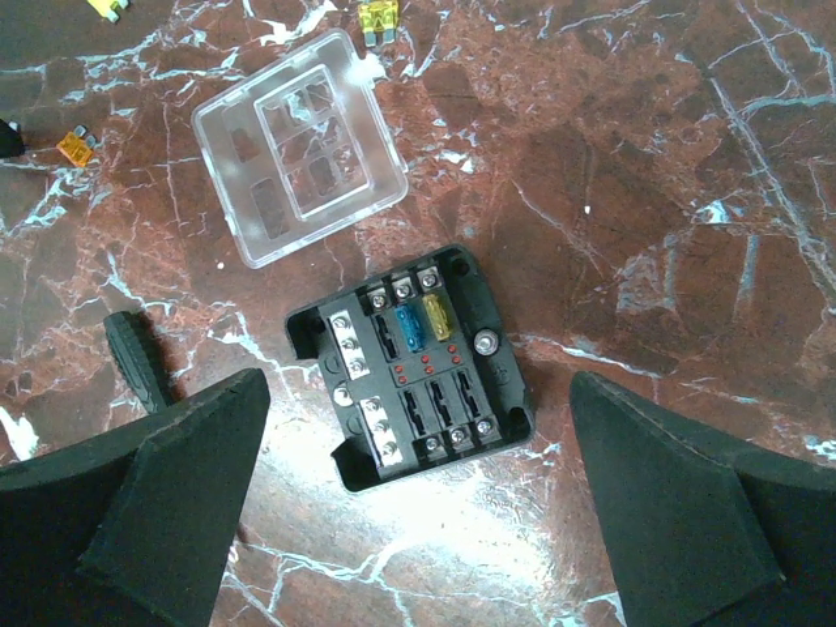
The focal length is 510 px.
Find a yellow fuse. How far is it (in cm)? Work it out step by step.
Pixel: (439, 323)
Edges: (430, 295), (446, 339)
Size in pixels = sqrt((446 - 430)^2 + (339 - 295)^2) = 47 px
Physical size ≈ 1.9 cm
Depth = focal length * physical size / size in pixels = 510 * 1.9 / 47 = 20.6 cm
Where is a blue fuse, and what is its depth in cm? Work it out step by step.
Pixel: (410, 327)
Edges: (402, 304), (420, 350)
Size in pixels = sqrt((420 - 402)^2 + (350 - 304)^2) = 49 px
Physical size ≈ 2.1 cm
Depth = focal length * physical size / size in pixels = 510 * 2.1 / 49 = 21.9 cm
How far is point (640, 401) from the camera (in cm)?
11.3
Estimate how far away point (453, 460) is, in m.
0.215
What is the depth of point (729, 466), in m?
0.075
